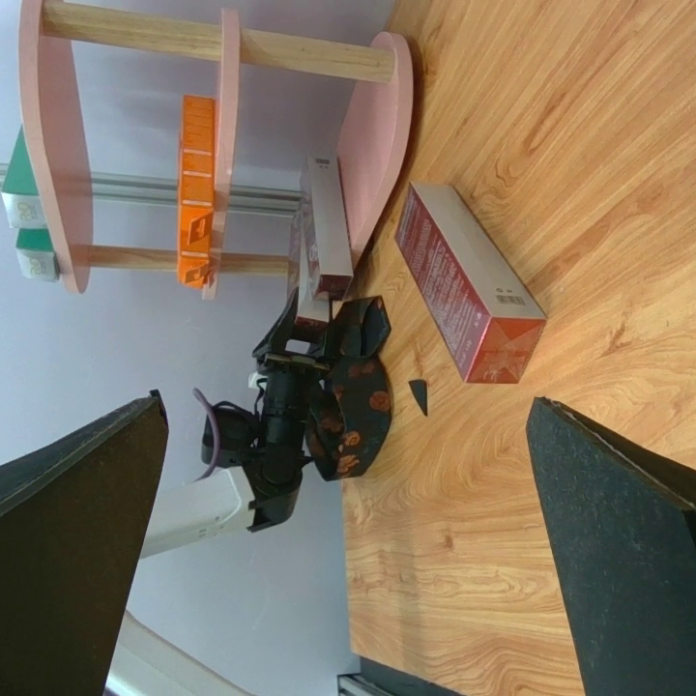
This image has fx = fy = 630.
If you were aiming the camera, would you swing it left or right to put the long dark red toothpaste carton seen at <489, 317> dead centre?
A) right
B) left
A)
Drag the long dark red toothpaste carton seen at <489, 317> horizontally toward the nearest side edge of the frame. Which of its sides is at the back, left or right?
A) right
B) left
B)
